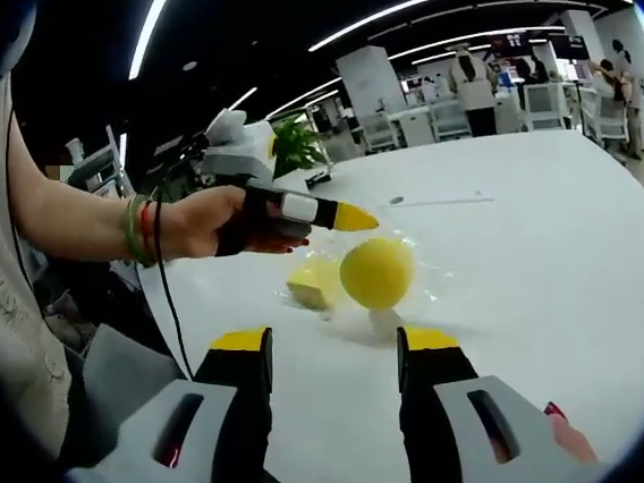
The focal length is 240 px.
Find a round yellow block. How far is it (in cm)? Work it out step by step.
Location: (375, 270)
Edges: (340, 273), (413, 273)
Apparent span = 413 − 340 = 73 px
Actual span ≈ 7.7 cm
Distance = focal length × actual span ÷ apparent span = 240 × 7.7 ÷ 73 = 25.3 cm
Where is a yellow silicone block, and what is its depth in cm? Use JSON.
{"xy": [313, 285], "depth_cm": 35.1}
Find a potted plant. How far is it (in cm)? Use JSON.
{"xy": [298, 153], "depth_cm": 81.8}
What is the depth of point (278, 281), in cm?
47.2
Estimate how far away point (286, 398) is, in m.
0.23
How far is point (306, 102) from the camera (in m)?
5.27
